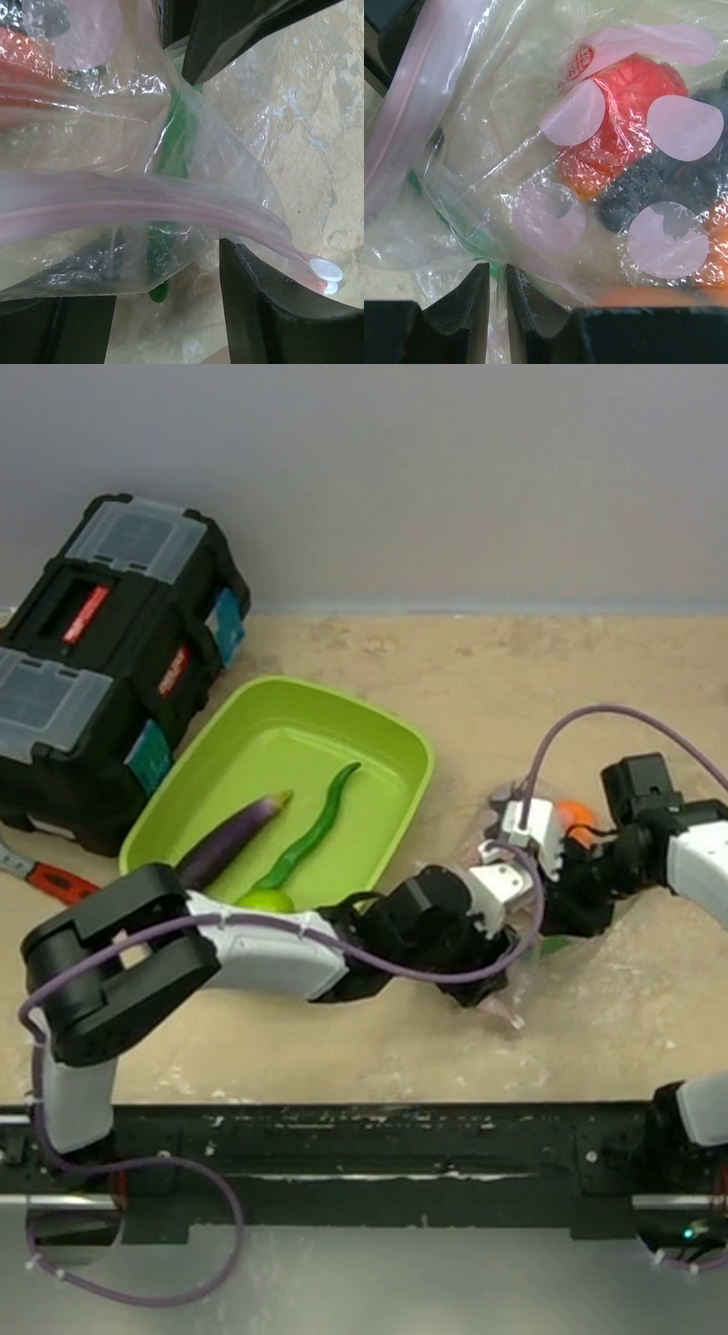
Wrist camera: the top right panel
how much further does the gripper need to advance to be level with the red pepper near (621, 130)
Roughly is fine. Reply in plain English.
The along-axis distance from the fingertips to the red pepper near (621, 130) works out to 3cm.
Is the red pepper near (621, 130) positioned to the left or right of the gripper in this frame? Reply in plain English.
Relative to my fingers, the red pepper near (621, 130) is on my right.
